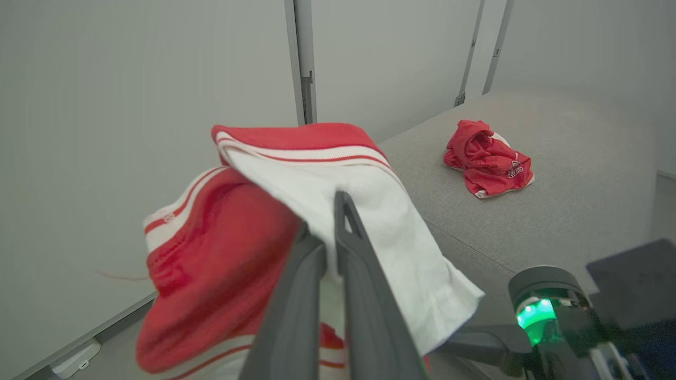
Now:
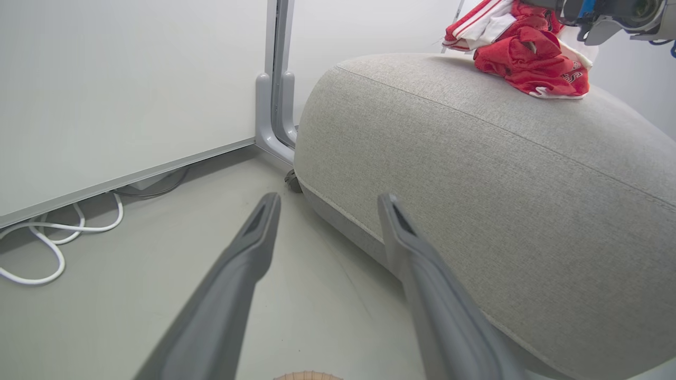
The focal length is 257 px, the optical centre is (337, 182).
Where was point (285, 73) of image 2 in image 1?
hidden
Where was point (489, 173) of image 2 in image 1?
hidden
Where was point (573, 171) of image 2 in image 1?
[487, 265]
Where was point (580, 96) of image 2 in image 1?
[519, 188]
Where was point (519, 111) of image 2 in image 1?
[459, 216]
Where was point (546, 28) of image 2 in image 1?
[486, 143]
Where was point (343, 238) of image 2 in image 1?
hidden
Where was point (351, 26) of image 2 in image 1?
[366, 102]
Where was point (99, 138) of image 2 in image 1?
hidden
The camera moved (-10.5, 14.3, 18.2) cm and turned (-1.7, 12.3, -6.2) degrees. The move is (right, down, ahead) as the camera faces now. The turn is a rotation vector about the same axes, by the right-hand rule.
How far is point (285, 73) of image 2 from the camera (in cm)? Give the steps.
Match in image 1: hidden, so can't triangulate
Estimated depth: about 65.3 cm
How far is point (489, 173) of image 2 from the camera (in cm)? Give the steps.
Match in image 1: hidden, so can't triangulate
Estimated depth: about 27.7 cm
